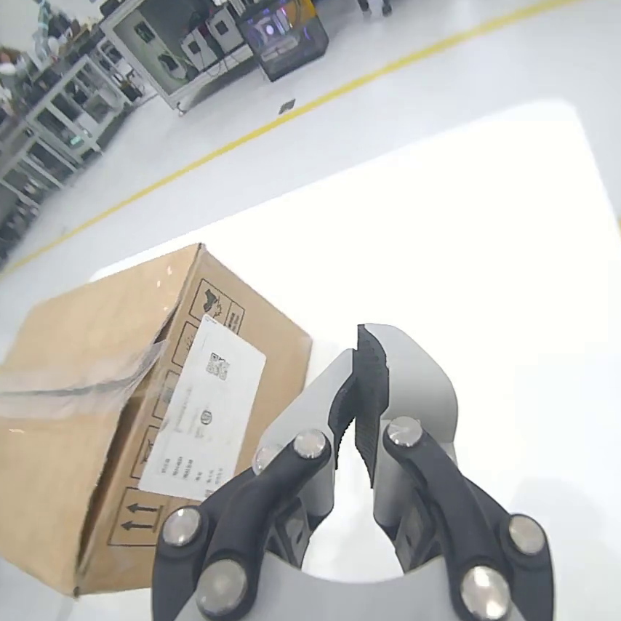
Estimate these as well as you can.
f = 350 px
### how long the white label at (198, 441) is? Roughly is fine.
The object referred to as the white label at (198, 441) is roughly 12 centimeters long.

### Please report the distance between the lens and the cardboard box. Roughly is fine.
The distance from the camera to the cardboard box comes out to 22 centimeters.

